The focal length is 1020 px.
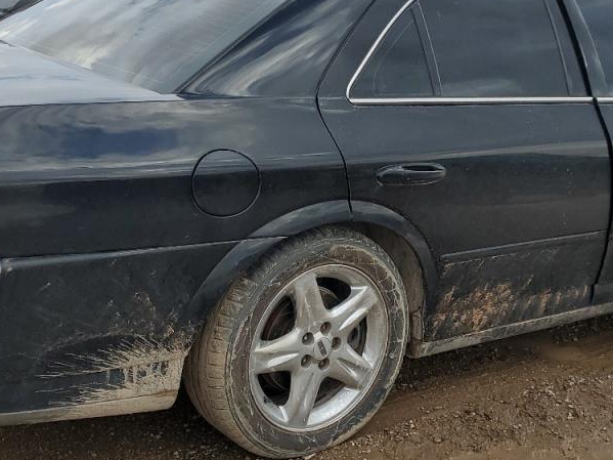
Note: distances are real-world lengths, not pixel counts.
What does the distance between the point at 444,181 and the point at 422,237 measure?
19 centimetres

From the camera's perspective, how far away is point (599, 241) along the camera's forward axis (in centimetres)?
366

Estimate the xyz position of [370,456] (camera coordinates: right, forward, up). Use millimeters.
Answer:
(205, 3252, -717)

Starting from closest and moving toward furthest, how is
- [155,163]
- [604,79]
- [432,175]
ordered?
1. [155,163]
2. [432,175]
3. [604,79]

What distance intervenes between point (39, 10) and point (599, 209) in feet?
7.30

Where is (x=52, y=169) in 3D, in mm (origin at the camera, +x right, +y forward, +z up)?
(-622, 2533, 149)

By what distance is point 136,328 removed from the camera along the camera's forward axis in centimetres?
274

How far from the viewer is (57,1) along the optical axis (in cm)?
397

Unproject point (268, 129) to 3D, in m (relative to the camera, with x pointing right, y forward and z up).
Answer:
(-0.11, 2.86, 0.28)

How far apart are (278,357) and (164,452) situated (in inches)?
20.1

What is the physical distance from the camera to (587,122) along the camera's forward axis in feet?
11.8

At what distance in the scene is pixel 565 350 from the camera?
13.7 ft

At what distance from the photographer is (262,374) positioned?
10.2 ft

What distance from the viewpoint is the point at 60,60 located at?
3.32m

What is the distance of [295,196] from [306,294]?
12.5 inches

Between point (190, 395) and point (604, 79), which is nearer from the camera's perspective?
point (190, 395)

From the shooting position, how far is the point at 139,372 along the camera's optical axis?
2.80m

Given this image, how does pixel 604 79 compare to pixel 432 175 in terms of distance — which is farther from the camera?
pixel 604 79

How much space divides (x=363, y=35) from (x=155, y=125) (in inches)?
31.1

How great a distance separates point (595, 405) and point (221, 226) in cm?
169

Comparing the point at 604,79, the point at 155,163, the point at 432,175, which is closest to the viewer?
the point at 155,163

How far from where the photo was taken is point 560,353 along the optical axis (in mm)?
4128

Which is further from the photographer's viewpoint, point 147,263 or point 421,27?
point 421,27
